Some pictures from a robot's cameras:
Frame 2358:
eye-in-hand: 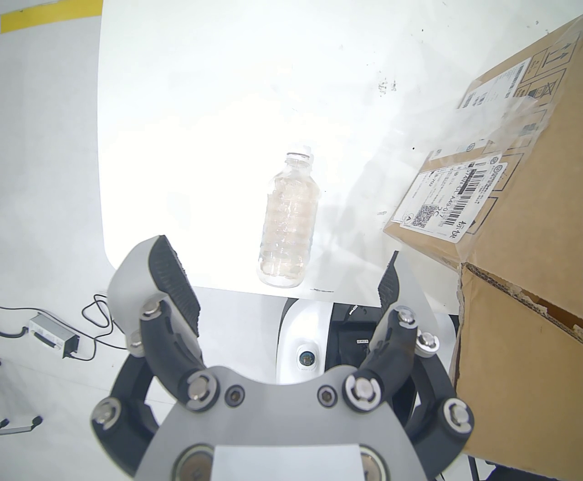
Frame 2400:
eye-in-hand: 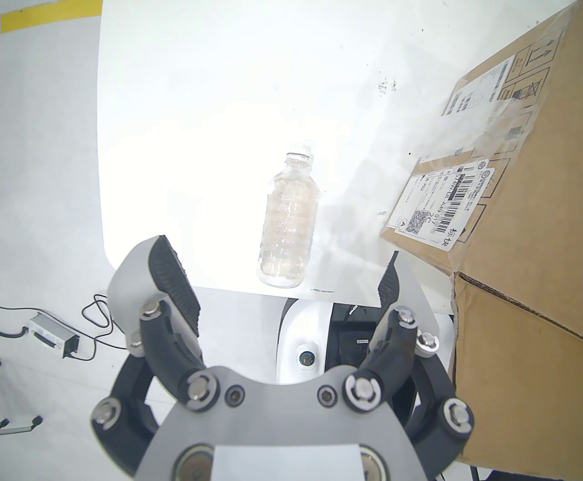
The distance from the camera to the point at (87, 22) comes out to 0.810 meters.
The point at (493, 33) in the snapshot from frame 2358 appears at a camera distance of 0.251 meters.
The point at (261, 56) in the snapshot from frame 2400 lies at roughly 0.277 meters from the camera.
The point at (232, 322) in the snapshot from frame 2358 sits 1.058 meters from the camera.
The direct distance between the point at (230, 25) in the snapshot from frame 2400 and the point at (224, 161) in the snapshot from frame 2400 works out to 0.177 meters.
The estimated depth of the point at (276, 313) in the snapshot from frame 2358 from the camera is 1.040 meters.
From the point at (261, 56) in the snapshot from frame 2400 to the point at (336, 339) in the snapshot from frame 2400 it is 0.679 meters.
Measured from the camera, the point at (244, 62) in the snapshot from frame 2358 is 0.280 meters away.
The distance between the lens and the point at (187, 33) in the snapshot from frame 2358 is 0.275 meters.
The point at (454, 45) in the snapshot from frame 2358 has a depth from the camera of 0.259 meters.
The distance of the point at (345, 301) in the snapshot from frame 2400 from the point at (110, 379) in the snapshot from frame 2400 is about 1.524 meters.
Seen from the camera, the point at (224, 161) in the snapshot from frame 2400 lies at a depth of 0.309 meters.
